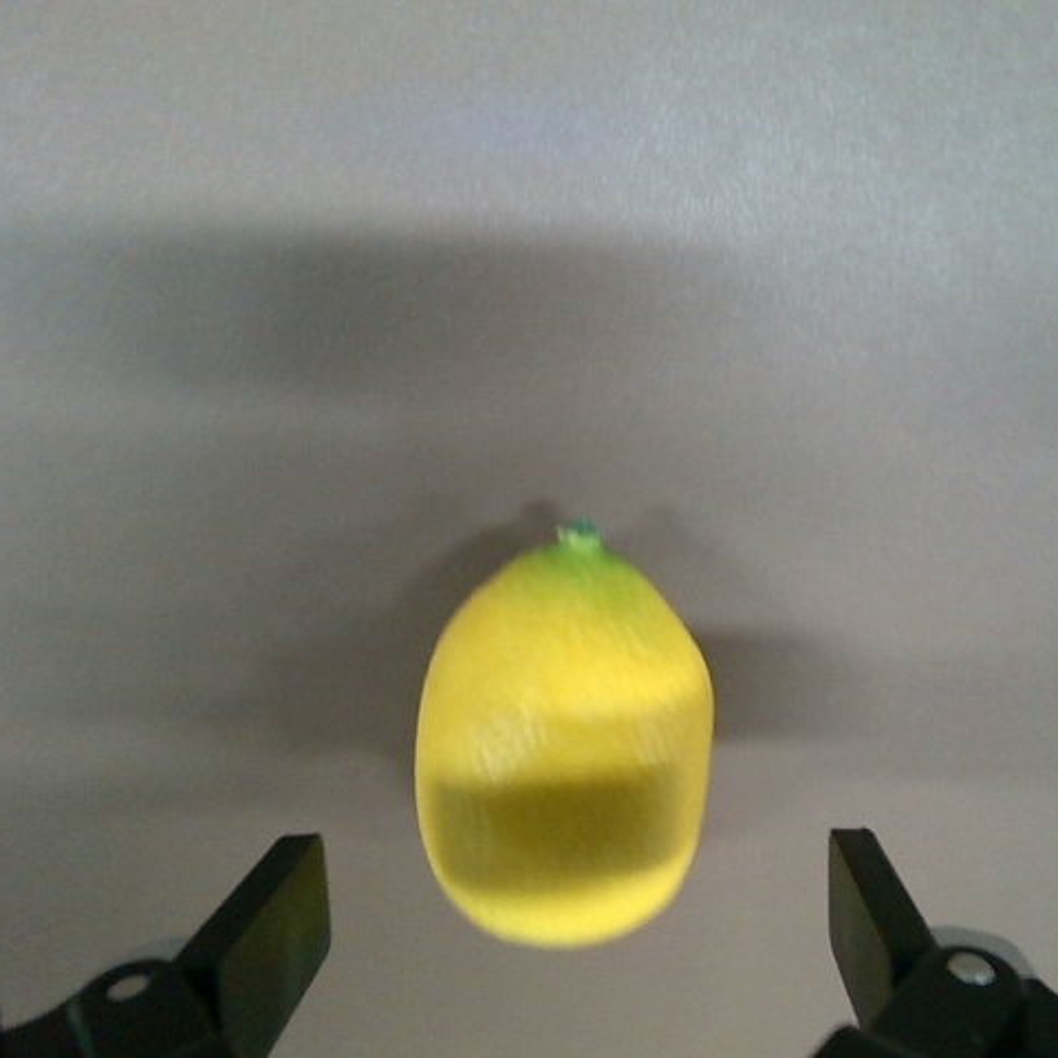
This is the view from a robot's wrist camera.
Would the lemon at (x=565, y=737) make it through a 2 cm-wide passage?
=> No
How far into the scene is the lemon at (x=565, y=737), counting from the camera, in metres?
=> 0.15 m or so.
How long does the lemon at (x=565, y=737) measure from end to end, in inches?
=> I'd say 3 in.
